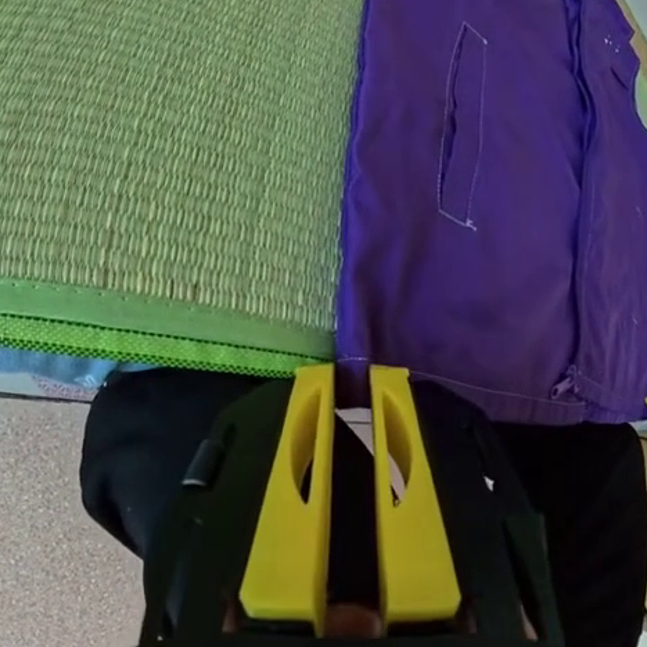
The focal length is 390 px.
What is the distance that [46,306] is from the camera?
154mm

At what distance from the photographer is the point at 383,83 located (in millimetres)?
252

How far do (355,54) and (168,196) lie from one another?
0.174 meters

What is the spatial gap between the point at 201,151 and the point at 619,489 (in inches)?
26.98

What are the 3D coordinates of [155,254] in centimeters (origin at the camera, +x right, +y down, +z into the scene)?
(-8.0, -3.5, 17.9)

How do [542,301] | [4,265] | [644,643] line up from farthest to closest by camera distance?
[644,643] → [542,301] → [4,265]

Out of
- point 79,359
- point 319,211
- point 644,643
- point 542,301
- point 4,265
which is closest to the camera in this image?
point 4,265

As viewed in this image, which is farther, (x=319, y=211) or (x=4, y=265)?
(x=319, y=211)

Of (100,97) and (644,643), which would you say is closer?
(100,97)

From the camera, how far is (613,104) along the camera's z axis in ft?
1.598

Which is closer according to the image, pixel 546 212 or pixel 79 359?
pixel 79 359

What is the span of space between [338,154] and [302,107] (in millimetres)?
37

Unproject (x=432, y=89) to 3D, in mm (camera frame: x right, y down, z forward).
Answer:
(86, -195, 287)

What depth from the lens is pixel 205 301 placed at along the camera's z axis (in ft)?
0.627

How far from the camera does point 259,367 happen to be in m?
0.205

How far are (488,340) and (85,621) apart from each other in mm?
1071

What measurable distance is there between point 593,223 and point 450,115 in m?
0.256

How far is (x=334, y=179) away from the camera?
0.237 m

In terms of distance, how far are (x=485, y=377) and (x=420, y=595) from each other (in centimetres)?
27.9

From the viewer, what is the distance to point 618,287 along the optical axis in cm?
46.2

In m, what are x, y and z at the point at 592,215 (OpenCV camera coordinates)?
(0.327, -0.146, 0.409)

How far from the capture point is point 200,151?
192mm

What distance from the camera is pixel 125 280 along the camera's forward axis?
0.172 metres
